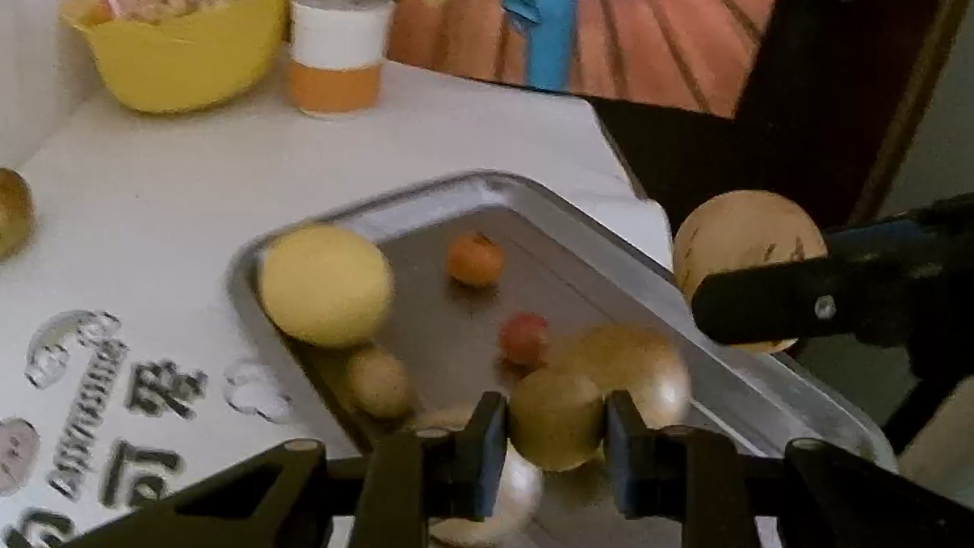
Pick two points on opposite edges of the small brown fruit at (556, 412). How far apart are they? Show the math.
Physical span ~ 2.6 cm
Edge pixels: (556, 369), (556, 473)
Span in the image = 473 - 369 = 104 px
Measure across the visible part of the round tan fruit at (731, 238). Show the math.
Physical span ~ 3.9 cm
Edge pixels: (673, 258), (806, 213)
Span in the image = sqrt((806 - 673)**2 + (258 - 213)**2) = 140 px
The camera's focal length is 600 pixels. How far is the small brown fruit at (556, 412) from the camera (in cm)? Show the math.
Depth = focal length * physical span / span in the image = 600 * 2.6 / 104 = 15.0 cm
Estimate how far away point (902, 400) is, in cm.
71.0
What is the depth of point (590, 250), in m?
0.349
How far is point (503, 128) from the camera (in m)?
0.496
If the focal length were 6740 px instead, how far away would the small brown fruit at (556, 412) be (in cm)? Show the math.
Depth = focal length * physical span / span in the image = 6740 * 2.6 / 104 = 168.5 cm
